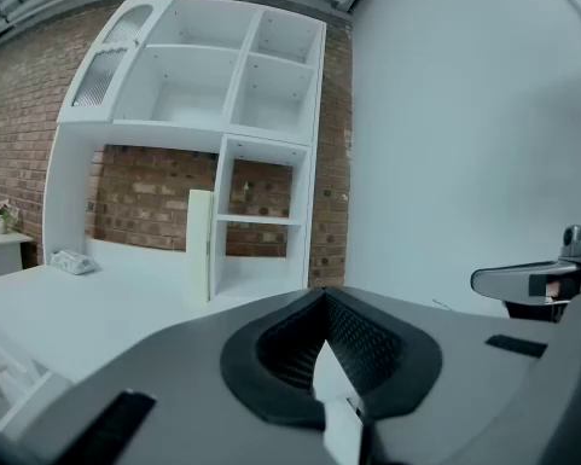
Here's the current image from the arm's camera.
how far away is point (162, 144) from the camera in this shot
I need it in millimeters. Digits only. 599
what is distance of point (245, 230) to the camera
I need it in millimeters. Digits only. 816
point (329, 63) vs point (435, 114), which is further away point (329, 63)
Report the depth value at point (219, 77). I need it in millimeters. Digits only. 570
If you measured straight from point (435, 114) to point (387, 44) with a ruler, what would you get, in millimeters? Digits only. 558
Along the viewing direction, how far away is point (387, 44), in millimeters? Digits only. 528
Checking: how far is point (455, 201) from my camera right now, in millimeters? Digits only. 387
